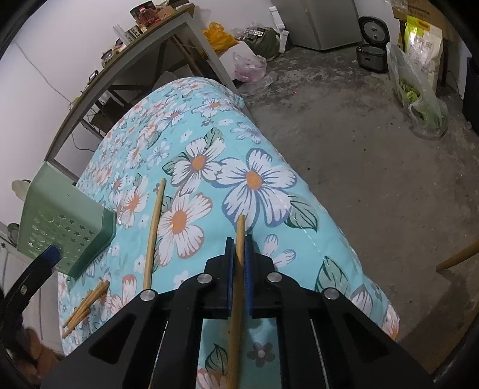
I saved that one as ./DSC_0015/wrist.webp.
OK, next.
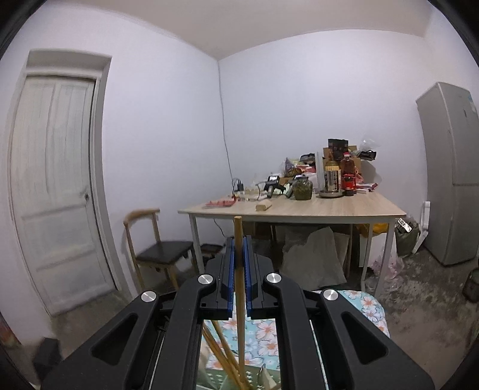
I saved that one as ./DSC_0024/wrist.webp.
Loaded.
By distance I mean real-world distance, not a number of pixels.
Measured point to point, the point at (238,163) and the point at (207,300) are 93 in apart.
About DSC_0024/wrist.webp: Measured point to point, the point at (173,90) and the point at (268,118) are 46 in apart.
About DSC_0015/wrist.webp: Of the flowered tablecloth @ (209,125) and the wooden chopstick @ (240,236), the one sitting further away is the flowered tablecloth.
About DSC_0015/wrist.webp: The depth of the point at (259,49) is 49 in.
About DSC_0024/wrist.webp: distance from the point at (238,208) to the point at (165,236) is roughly 36 in
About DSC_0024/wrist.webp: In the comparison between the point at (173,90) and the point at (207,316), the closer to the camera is the point at (207,316).
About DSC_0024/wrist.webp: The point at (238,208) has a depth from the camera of 40 in.
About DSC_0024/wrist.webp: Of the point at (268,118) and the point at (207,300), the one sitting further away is the point at (268,118).
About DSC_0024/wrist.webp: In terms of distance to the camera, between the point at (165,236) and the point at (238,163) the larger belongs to the point at (238,163).
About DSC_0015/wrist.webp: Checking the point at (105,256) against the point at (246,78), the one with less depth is the point at (105,256).
